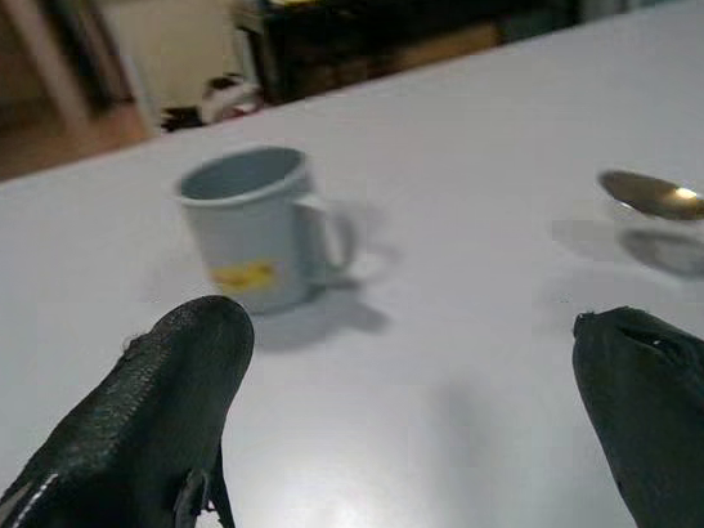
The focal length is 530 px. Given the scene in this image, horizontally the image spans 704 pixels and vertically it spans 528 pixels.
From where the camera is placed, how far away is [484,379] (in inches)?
9.92

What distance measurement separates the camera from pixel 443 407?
24.3cm

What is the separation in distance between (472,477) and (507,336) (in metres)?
0.087

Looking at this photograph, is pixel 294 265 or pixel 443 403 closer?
pixel 443 403

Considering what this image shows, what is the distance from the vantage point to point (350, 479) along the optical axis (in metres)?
0.220

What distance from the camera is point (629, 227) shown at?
336mm

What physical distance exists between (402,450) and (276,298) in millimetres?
131

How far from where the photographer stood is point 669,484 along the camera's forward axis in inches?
2.78

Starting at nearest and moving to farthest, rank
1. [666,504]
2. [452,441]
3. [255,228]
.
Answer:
[666,504], [452,441], [255,228]

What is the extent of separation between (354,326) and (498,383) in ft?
0.305

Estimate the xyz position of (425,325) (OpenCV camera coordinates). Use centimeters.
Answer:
(4.2, 3.5, 29.6)

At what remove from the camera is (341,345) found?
29.4cm

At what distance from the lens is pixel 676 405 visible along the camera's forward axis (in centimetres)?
7.0

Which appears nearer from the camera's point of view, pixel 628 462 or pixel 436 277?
pixel 628 462

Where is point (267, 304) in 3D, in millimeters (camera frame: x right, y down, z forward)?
(-52, 25, 323)

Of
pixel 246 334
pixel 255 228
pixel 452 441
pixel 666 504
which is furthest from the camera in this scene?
pixel 255 228

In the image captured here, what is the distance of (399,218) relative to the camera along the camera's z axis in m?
0.402

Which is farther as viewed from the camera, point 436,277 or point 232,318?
point 436,277

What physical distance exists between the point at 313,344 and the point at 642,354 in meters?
0.238

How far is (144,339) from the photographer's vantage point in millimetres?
75

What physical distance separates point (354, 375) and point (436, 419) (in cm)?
5.3

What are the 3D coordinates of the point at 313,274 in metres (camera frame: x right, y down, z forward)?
(-0.023, 0.007, 0.322)
